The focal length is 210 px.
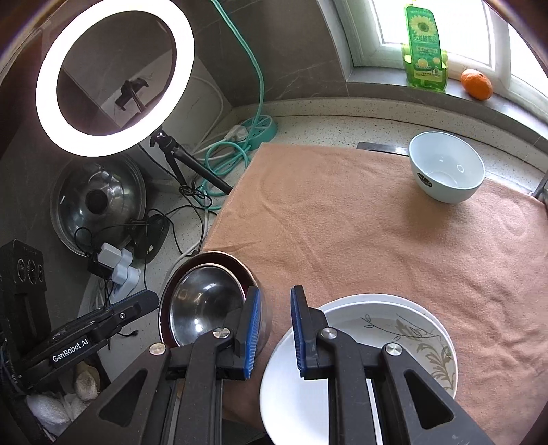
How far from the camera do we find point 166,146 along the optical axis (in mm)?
324

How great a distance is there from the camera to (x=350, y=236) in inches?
9.79

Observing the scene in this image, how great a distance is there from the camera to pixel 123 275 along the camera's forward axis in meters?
0.403

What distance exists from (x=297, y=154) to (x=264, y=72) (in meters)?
0.262

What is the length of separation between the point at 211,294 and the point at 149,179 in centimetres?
48.4

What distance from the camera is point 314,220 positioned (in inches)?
11.05

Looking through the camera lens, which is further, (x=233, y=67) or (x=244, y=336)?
(x=233, y=67)

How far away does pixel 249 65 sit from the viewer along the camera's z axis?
15.27 inches

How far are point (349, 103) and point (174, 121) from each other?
41.3cm

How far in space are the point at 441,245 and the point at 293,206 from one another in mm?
210

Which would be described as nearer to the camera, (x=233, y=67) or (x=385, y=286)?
(x=385, y=286)

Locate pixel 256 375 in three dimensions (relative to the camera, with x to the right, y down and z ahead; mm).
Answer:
(-23, 168, 218)

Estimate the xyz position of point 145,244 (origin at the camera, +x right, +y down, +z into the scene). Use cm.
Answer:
(-32.0, 1.8, 45.5)

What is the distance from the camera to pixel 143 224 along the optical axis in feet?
1.581

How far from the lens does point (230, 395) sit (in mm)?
216

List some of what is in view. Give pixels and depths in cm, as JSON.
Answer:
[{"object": "pale bowl", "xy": [447, 168], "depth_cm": 20.4}, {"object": "towel", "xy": [342, 223], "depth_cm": 26.2}, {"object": "stacked plates", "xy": [393, 328], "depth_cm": 15.8}]

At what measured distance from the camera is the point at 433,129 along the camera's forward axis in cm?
30.6

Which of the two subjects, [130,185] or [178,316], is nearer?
[178,316]
